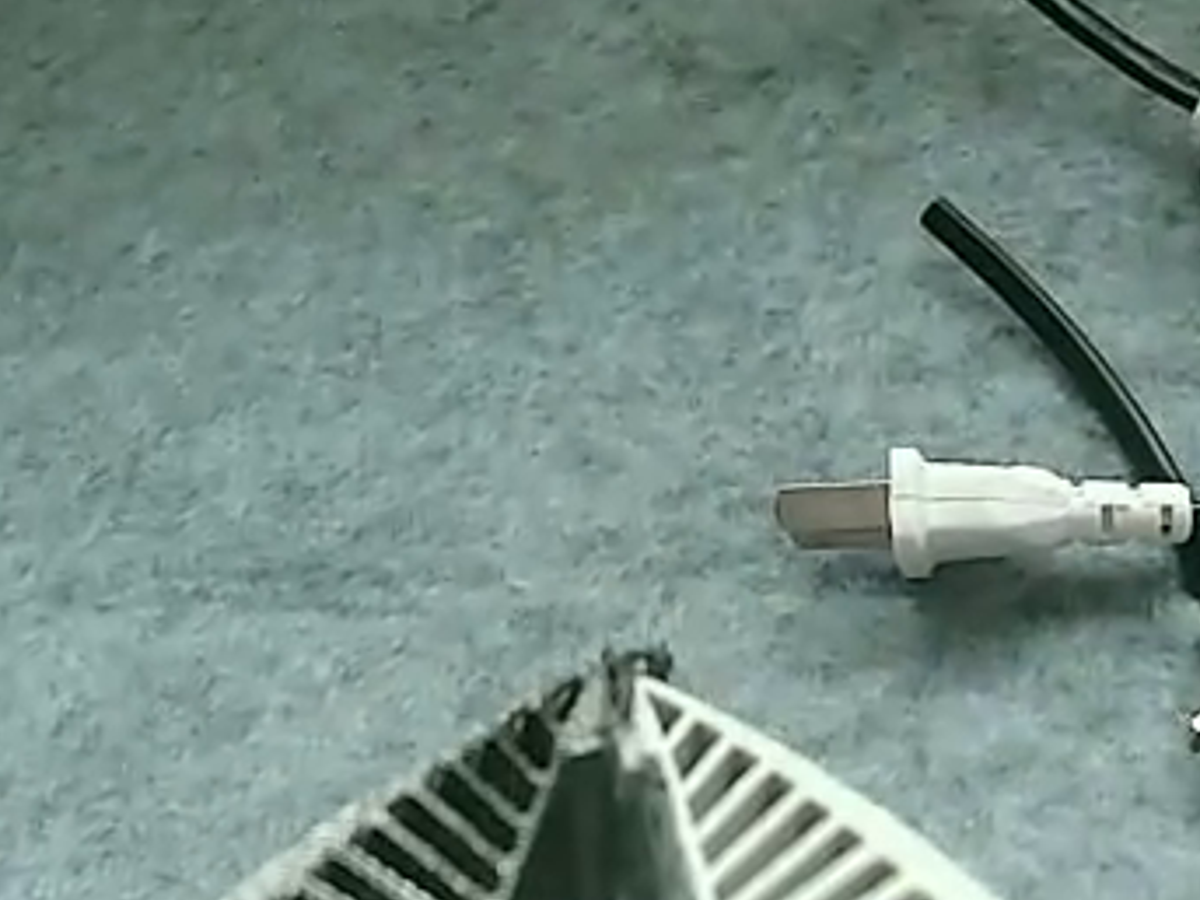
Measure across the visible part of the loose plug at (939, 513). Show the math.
True span ≈ 5.3 cm
Opposite edges: (778, 513), (1191, 513)
Span in the image = 1191 - 778 = 413 px
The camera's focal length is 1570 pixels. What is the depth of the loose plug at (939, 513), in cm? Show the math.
Distance = focal length * true span / span in the image = 1570 * 5.3 / 413 = 20.1 cm
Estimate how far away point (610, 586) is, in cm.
23.1
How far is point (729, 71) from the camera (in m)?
0.29
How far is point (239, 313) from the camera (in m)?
0.29
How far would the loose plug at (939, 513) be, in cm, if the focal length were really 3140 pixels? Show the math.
Distance = focal length * true span / span in the image = 3140 * 5.3 / 413 = 40.3 cm
